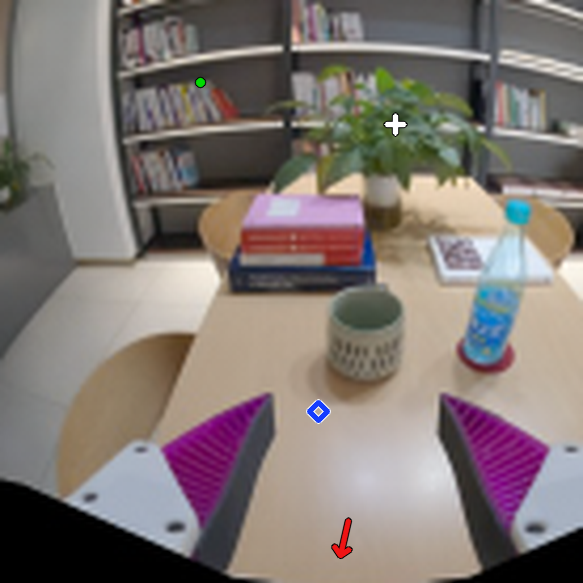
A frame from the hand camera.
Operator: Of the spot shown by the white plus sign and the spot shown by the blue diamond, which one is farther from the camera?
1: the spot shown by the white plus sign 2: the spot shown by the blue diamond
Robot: 1
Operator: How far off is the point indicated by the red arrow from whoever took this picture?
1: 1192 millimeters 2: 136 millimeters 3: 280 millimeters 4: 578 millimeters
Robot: 3
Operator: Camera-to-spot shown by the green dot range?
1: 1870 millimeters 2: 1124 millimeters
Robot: 1
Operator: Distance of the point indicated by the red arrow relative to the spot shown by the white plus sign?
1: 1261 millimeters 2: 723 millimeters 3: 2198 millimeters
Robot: 2
